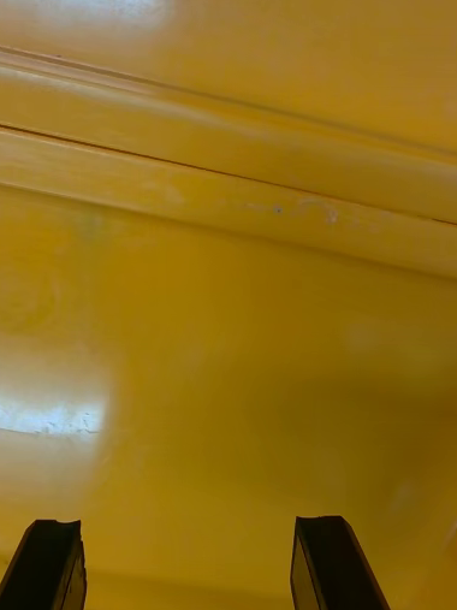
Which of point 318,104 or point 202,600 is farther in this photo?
point 202,600

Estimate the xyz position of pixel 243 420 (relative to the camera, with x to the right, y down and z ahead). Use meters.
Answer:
(0.007, 0.058, 0.237)

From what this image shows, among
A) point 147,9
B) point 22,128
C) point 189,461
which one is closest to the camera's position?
point 22,128

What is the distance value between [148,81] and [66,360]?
0.13m

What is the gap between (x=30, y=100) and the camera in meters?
0.12

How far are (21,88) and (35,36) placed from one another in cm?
7.0

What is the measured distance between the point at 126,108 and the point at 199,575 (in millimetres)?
266

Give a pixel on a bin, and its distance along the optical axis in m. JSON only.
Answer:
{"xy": [207, 360], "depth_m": 0.223}

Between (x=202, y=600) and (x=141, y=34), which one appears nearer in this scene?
(x=141, y=34)

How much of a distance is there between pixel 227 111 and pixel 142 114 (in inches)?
2.55

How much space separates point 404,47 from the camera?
0.18 metres

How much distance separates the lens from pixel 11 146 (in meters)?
0.12

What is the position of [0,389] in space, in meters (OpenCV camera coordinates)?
(-0.112, 0.042, 0.224)

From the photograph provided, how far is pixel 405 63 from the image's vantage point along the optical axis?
180 mm

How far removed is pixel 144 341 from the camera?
0.22 metres

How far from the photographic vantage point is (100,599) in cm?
28.4

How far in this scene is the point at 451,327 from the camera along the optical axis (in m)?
0.22

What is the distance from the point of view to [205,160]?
127 millimetres
